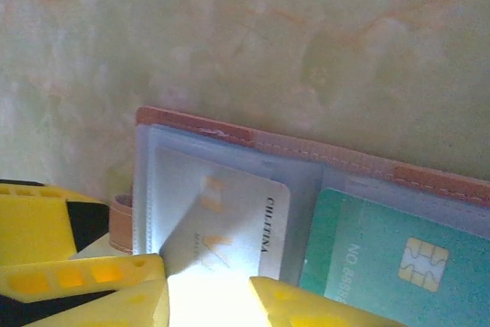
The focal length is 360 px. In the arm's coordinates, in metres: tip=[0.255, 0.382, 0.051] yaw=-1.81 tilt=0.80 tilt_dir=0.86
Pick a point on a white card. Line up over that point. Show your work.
White card: pixel (227, 210)
Where the gripper would land: (258, 267)
Gap right in the picture ≈ -0.010 m
Gap up in the picture ≈ 0.016 m
Picture right, in the arm's axes = (cos(yaw), sin(yaw)) = (cos(-1.81), sin(-1.81)) = (-0.237, -0.972)
Picture up, in the arm's axes = (-sin(yaw), cos(yaw)) = (0.972, -0.237)
Move = gap right × picture right + gap up × picture up = -0.010 × (-0.237, -0.972) + 0.016 × (0.972, -0.237) = (0.018, 0.006) m
Target = tip + move = (0.255, 0.382) + (0.018, 0.006) = (0.273, 0.388) m
Distance to move = √(0.018² + 0.006²) = 0.019 m
Already lined up (within 0.02 m)? 0.019 < 0.02, so yes
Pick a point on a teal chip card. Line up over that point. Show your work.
Teal chip card: pixel (392, 274)
Where the gripper would land: (258, 267)
Gap right in the picture ≈ 0.036 m
Gap up in the picture ≈ 0.007 m
Picture right, in the arm's axes = (cos(yaw), sin(yaw)) = (cos(-1.81), sin(-1.81)) = (-0.237, -0.972)
Picture up, in the arm's axes = (-sin(yaw), cos(yaw)) = (0.972, -0.237)
Move = gap right × picture right + gap up × picture up = 0.036 × (-0.237, -0.972) + 0.007 × (0.972, -0.237) = (-0.002, -0.037) m
Target = tip + move = (0.255, 0.382) + (-0.002, -0.037) = (0.253, 0.345) m
Distance to move = √((-0.002)² + (-0.037)²) = 0.037 m
Already lined up (within 0.02 m)? 0.037 ≥ 0.02, so no
